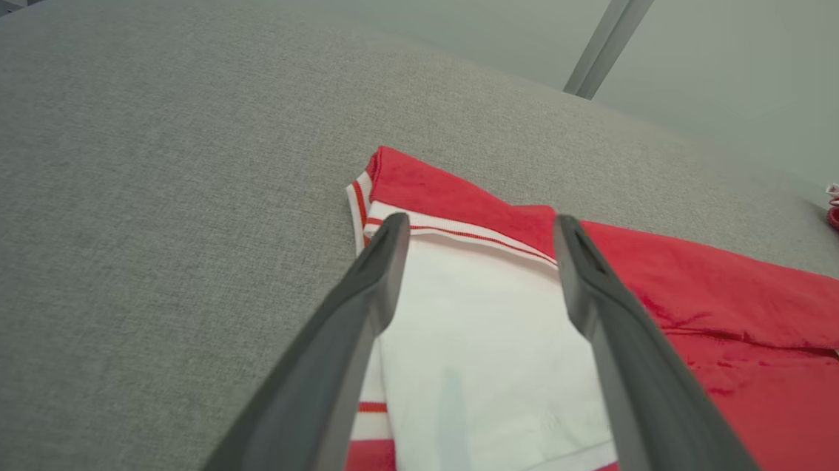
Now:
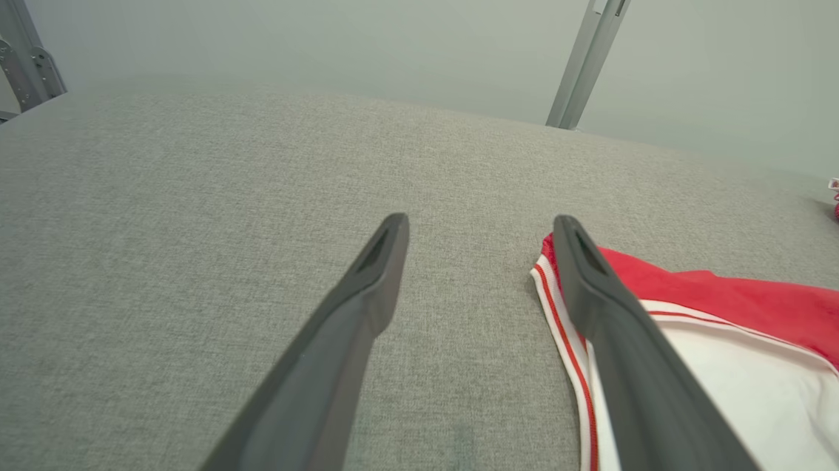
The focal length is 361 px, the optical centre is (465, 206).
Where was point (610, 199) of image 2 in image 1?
[621, 168]
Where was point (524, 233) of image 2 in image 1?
[539, 186]
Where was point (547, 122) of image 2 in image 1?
[564, 91]
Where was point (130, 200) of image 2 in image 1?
[163, 98]
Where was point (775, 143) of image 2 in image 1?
[781, 146]
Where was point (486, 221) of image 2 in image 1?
[504, 169]
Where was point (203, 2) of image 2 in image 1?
out of view
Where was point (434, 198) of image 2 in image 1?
[457, 141]
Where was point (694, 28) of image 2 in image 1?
[726, 17]
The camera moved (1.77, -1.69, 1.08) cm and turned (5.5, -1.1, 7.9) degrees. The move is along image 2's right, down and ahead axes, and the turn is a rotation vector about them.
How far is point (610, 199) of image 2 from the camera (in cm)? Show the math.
Same point in image 1: (621, 168)
Lens distortion: small
Without the rotation = (621, 168) rotated by (-5.5, 1.1, -7.9) degrees = (624, 181)
Parallax in y = 181 - 199 = -18 px
Pixels from centre = 181 - 206 = -25 px
Depth = (focal length * move down - pixels from centre * move ahead) / parallax = (361 * (-1.69) - (-25) * 1.08) / (-18) = (-610.09 - (-27)) / (-18) = -583.09 / (-18) = 32.4 cm
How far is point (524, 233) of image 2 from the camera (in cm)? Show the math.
Same point in image 1: (539, 186)
Lens distortion: small
Without the rotation = (539, 186) rotated by (-5.5, 1.1, -7.9) degrees = (545, 210)
Parallax in y = 210 - 233 = -23 px
Pixels from centre = 210 - 206 = 4 px
Depth = (focal length * move down - pixels from centre * move ahead) / parallax = (361 * (-1.69) - 4 * 1.08) / (-23) = (-610.09 - 4.32) / (-23) = -614.41 / (-23) = 26.7 cm
